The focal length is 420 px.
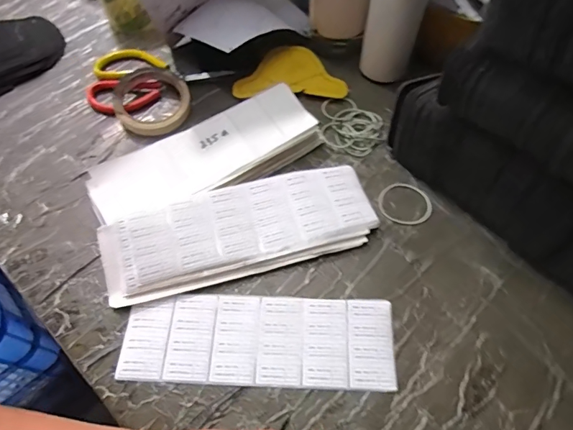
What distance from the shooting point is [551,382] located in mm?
376

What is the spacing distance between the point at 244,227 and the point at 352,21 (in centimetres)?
30.7

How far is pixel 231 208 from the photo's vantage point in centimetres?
44.8

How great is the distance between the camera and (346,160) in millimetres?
509

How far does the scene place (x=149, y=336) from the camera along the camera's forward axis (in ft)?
1.320

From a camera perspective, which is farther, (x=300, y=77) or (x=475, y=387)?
(x=300, y=77)

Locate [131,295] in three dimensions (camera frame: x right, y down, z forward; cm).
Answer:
(-15.3, 7.9, 41.5)

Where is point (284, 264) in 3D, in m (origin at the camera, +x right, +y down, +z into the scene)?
(-0.002, 0.051, 0.434)

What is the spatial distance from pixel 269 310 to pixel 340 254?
0.311 ft

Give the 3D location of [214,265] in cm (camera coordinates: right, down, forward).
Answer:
(-7.3, 5.1, 42.6)

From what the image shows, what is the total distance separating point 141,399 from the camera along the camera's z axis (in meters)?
0.374

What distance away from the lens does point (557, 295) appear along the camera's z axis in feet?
1.370

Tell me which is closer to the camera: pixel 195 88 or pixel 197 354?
pixel 197 354

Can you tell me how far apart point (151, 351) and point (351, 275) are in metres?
0.209

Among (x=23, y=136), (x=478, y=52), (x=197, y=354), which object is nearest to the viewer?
(x=478, y=52)

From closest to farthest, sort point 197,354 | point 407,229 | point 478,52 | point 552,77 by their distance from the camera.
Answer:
point 552,77 → point 478,52 → point 197,354 → point 407,229

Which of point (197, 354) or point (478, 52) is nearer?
point (478, 52)

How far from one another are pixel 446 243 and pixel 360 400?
185 mm

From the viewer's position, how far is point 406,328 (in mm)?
405

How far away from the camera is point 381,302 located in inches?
16.40

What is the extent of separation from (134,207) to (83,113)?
185mm

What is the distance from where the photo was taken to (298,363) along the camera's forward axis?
389mm

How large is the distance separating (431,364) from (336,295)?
4.23 inches
